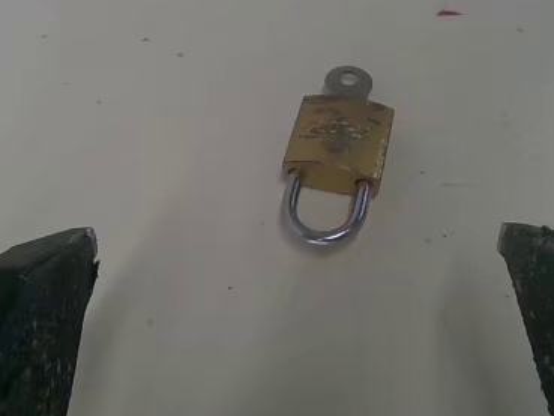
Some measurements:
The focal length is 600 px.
Question: Is the camera more than 4.2in away from the key at (346,78)? Write 1 for yes and 0 for no.
Answer: 1

Question: Quick one: depth of the spot at pixel (39,410) (inches)?
Answer: 3.0in

Question: Along the viewing direction, how far away is the brass padlock at (338,144) (inches)?
Answer: 5.7in

Question: How far away from the viewer does the spot at pixel (497,162) sit (inches)?
Answer: 5.8in

Question: What's the distance to the spot at pixel (111,389) from the camera position (inches)?
Answer: 4.9in

